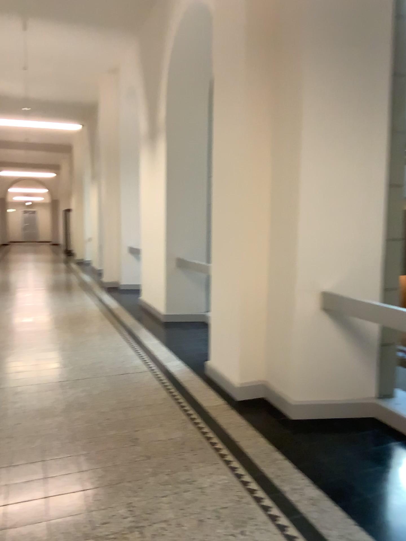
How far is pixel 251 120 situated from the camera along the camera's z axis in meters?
3.50

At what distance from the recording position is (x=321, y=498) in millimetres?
2355

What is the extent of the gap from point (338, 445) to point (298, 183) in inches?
71.1

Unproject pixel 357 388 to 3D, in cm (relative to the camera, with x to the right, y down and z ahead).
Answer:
(116, 91, 340)

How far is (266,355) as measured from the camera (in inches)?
147

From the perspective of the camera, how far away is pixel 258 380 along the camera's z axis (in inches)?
147

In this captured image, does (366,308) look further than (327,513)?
Yes

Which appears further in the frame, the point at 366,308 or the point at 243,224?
the point at 243,224

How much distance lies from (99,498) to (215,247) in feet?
7.75

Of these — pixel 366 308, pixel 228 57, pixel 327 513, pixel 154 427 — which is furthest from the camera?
pixel 228 57

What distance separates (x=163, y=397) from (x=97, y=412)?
0.56m

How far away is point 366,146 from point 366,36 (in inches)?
29.4

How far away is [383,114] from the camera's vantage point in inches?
126

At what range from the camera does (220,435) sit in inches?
120

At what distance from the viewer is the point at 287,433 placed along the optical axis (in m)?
3.09

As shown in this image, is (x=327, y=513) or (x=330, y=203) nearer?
(x=327, y=513)

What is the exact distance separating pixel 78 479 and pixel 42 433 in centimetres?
69

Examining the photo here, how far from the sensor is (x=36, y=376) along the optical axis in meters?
4.14

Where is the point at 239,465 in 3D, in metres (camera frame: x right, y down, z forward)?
(0.21, 1.17, 2.68)

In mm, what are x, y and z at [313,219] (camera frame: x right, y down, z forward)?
(787, -354, 3238)

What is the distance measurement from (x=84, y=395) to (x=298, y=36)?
10.6 feet

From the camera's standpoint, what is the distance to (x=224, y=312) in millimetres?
3922

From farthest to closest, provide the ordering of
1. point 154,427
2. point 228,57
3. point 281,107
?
1. point 228,57
2. point 281,107
3. point 154,427
